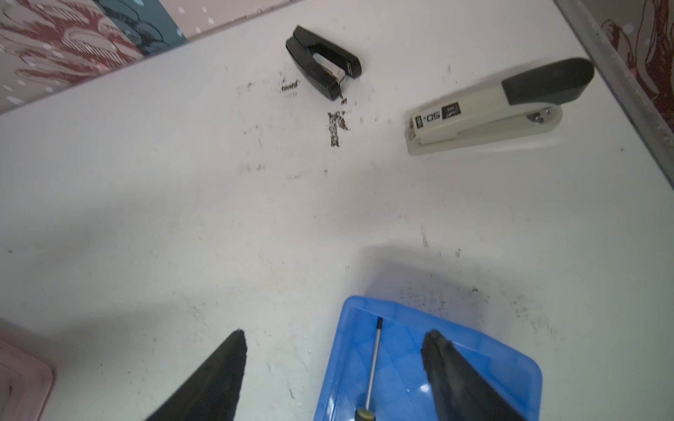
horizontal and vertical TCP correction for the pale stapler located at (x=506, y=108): Right 15.5cm, up 6.6cm
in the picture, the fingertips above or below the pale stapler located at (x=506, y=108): Below
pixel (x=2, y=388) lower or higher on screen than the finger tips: Lower
